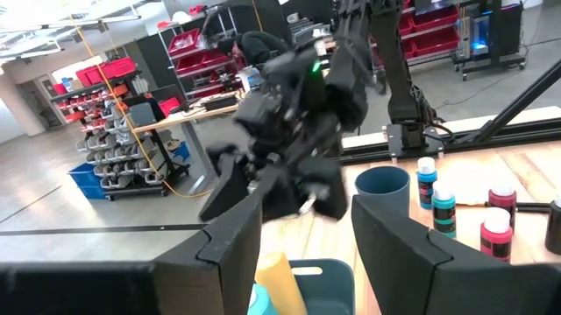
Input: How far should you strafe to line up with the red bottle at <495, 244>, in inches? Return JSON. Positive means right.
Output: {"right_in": 10.4}
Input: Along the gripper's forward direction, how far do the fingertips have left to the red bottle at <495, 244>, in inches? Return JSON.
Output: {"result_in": 8.2}
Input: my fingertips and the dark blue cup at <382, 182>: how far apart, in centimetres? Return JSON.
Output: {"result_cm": 40.8}
